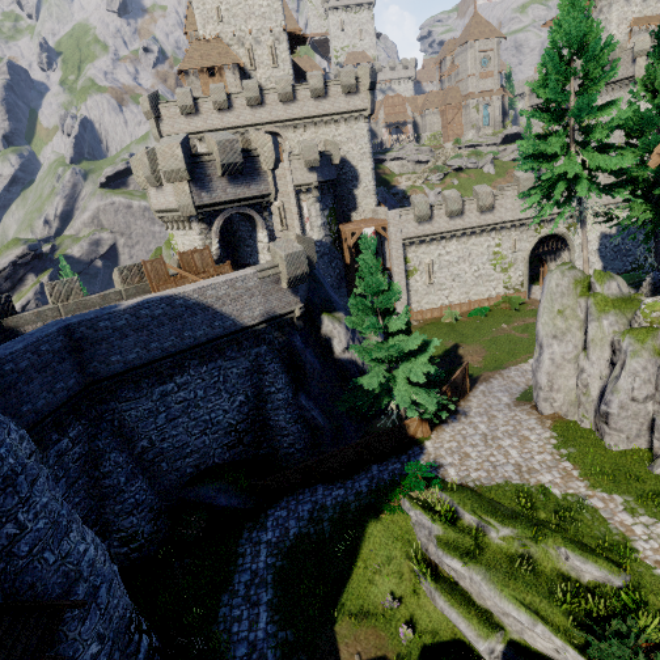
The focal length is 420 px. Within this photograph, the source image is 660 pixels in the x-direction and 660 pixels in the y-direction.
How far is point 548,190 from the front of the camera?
21.4 meters

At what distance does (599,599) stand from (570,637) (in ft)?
5.33

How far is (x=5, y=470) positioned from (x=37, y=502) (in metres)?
1.29

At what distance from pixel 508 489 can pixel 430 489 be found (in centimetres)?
287

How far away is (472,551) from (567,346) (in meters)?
11.0

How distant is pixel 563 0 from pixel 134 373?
24.3 m

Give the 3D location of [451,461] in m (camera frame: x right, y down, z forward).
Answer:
(5.30, 5.71, 18.46)

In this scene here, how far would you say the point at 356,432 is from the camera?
24.5 m

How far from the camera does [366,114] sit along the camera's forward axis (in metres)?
40.1

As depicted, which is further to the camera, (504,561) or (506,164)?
(506,164)

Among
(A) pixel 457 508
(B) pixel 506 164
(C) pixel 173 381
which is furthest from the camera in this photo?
(B) pixel 506 164

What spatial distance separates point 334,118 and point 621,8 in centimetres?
4345

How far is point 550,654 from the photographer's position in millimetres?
11370

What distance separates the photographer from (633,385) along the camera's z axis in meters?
16.1

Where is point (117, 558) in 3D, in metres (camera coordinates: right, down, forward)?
(-9.01, 9.64, 18.14)

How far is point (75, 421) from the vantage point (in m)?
16.6

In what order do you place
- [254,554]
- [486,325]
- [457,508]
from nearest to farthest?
[457,508], [254,554], [486,325]

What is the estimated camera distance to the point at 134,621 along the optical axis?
13.8 m

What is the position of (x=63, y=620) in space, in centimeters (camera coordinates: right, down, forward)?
(-686, 745, 1110)

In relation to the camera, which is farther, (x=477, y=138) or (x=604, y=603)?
(x=477, y=138)

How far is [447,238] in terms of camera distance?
1543 inches

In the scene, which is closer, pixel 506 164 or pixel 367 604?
pixel 367 604

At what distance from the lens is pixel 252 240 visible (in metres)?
26.6
